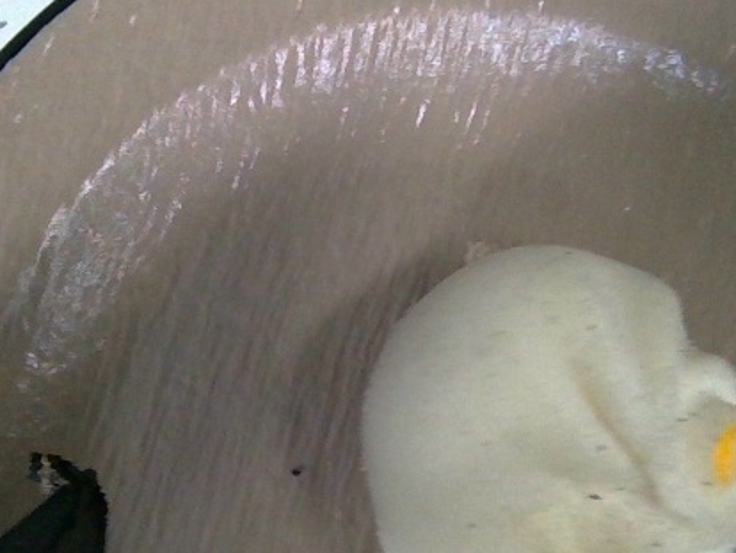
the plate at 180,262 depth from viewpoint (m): 0.146
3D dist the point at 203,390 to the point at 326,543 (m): 0.038
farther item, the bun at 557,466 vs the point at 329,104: point at 329,104
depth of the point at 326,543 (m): 0.123
